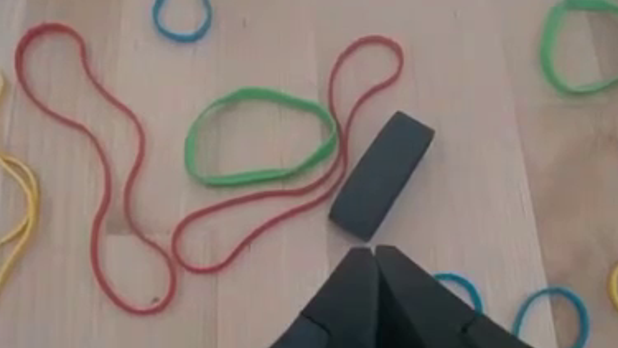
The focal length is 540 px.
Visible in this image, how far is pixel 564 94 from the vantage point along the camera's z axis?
0.851 feet

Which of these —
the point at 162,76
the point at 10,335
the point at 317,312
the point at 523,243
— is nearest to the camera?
the point at 317,312

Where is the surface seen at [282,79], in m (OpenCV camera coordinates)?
(-0.012, -0.044, 0.255)

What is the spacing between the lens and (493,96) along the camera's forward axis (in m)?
0.257

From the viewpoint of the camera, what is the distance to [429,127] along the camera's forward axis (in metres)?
0.250

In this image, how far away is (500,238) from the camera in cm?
23.2

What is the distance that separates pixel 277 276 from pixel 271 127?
0.224ft

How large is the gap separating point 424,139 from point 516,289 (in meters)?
0.075

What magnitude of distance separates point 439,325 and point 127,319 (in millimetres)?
171

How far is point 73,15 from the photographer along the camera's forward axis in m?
0.263

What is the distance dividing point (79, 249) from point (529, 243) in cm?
19.3

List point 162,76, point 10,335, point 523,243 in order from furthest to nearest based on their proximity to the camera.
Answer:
1. point 162,76
2. point 523,243
3. point 10,335

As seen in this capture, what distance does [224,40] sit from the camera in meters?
0.262

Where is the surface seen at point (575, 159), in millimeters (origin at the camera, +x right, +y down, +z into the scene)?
(124, -7, 247)

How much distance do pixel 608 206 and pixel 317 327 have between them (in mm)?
215

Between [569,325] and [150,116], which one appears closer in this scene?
[569,325]

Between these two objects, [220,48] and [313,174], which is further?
[220,48]

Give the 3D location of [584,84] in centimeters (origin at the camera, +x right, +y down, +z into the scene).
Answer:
(13.5, -4.4, 26.2)

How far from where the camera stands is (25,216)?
0.739ft

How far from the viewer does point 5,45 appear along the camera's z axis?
256 mm

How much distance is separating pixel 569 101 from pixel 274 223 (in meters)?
0.154

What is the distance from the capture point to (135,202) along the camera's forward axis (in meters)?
0.231

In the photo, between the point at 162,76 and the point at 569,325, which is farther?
the point at 162,76
